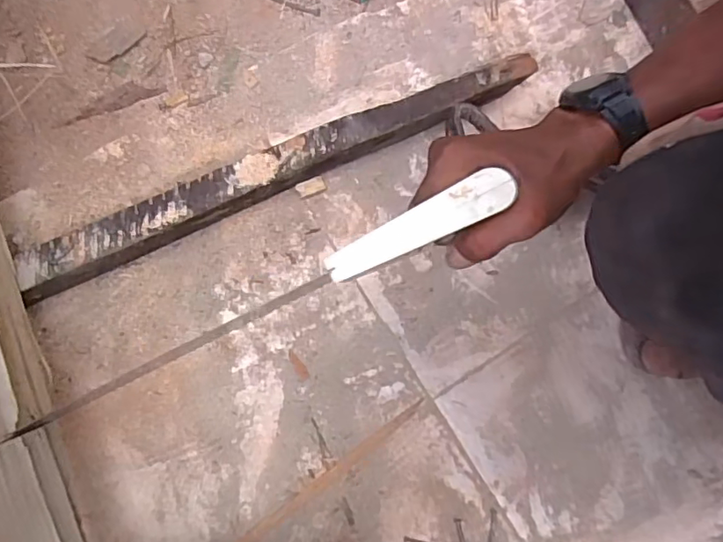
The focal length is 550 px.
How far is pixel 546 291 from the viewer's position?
1.954 feet

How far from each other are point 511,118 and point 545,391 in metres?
0.287

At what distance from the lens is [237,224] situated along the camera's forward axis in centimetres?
55.2

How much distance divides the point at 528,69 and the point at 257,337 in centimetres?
37.9

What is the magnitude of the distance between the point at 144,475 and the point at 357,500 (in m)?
0.198

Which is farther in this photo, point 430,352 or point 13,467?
point 430,352

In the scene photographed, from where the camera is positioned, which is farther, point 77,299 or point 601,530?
point 601,530

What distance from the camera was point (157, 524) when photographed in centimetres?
49.7

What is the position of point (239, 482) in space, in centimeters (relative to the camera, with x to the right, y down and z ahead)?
(-11.7, 19.6, 52.3)

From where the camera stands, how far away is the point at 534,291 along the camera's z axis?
1.948ft

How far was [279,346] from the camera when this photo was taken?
547mm

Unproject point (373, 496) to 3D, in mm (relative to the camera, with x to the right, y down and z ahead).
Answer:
(6, 207, 540)

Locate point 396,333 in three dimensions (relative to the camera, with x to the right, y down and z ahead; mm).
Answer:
(31, 61, 568)

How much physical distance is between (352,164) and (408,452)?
28.8 centimetres

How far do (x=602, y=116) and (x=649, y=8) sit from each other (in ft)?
1.190

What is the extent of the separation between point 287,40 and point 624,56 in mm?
386

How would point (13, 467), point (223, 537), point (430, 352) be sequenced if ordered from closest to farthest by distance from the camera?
point (13, 467) < point (223, 537) < point (430, 352)

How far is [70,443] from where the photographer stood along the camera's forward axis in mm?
485

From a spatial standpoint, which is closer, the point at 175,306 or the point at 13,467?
the point at 13,467

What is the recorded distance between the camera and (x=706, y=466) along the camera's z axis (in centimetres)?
59.6

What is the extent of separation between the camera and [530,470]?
22.25 inches

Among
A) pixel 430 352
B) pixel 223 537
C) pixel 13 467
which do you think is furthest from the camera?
pixel 430 352

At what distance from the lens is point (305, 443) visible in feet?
1.764
